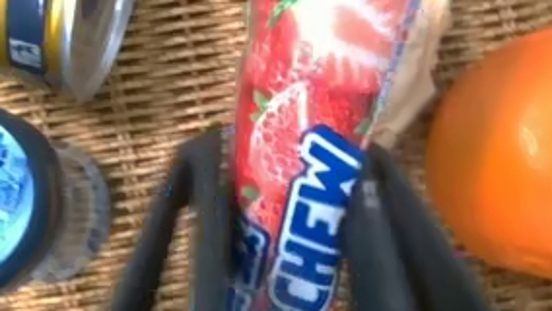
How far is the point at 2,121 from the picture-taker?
0.438 feet

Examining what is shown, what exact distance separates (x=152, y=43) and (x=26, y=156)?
103 mm

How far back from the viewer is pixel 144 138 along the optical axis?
22.3cm

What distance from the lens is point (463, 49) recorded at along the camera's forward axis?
0.769ft

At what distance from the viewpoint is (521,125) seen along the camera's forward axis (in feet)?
0.54

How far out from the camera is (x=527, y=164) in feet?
0.54

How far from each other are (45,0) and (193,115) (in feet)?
0.25

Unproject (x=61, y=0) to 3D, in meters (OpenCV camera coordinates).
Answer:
(-0.055, -0.040, 0.160)

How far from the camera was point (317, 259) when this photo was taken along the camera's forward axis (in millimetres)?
112

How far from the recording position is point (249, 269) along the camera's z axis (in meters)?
0.12

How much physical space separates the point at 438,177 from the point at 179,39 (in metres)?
0.10

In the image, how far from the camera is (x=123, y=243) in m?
0.22

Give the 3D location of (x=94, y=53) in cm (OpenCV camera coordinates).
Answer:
(-5.6, -3.1, 19.3)

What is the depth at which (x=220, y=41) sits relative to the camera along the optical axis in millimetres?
229

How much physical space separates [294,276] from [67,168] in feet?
0.26

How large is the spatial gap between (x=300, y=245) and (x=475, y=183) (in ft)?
0.27

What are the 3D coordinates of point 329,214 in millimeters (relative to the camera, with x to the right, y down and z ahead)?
(9, 10, 109)
